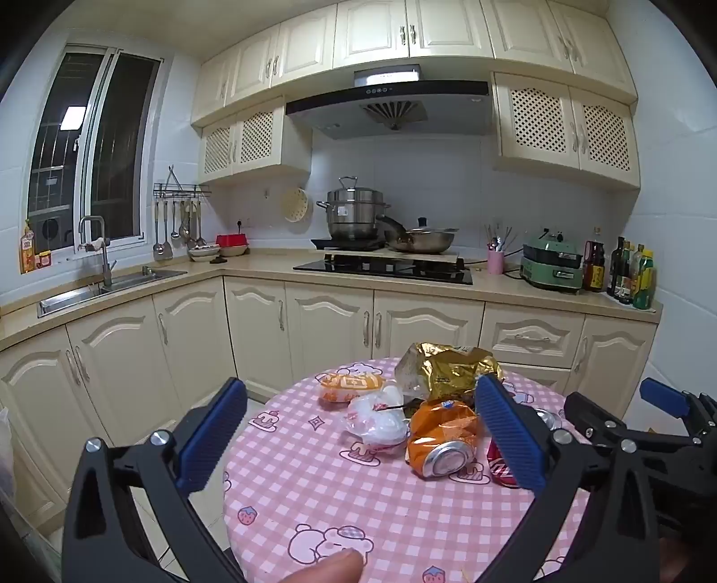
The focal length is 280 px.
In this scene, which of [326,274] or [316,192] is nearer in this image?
[326,274]

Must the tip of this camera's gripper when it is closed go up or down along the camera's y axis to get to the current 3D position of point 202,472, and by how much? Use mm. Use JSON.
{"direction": "down", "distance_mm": 22}

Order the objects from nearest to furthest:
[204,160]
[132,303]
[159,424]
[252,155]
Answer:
[132,303], [159,424], [252,155], [204,160]

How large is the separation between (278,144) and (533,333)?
4.923ft

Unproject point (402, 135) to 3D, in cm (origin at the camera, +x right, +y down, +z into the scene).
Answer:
(23.1, -92.5, 134.6)

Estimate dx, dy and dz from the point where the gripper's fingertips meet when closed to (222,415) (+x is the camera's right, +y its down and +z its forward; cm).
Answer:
(-5.2, 0.8, -4.2)

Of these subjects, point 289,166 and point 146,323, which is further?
point 289,166

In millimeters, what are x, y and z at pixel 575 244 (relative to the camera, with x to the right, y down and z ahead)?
(1149, -300, 1138)

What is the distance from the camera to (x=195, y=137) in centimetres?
142.6

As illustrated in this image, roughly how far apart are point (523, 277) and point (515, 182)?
0.527m

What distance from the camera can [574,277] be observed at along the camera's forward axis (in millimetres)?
836

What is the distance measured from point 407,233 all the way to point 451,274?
0.871 ft

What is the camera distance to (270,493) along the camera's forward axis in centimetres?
25.1

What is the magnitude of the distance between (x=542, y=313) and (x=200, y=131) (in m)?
2.263

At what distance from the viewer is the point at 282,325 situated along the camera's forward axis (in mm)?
1220

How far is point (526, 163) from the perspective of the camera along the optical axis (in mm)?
968

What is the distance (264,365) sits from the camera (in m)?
1.336

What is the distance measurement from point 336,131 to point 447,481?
161.6cm

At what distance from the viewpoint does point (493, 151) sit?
106.5cm

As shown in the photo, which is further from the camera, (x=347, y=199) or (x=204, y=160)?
(x=204, y=160)

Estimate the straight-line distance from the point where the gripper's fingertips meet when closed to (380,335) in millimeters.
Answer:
933

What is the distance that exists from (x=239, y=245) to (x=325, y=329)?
1.072 metres

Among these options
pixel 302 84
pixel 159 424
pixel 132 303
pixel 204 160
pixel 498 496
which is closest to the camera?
pixel 498 496

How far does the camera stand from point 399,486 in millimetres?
273

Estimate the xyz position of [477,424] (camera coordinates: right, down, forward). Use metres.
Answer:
(0.151, 0.161, 0.311)

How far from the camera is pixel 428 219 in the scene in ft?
4.639

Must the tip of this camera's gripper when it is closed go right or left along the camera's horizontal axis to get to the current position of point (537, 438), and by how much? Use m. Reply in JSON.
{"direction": "right", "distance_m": 0.056}
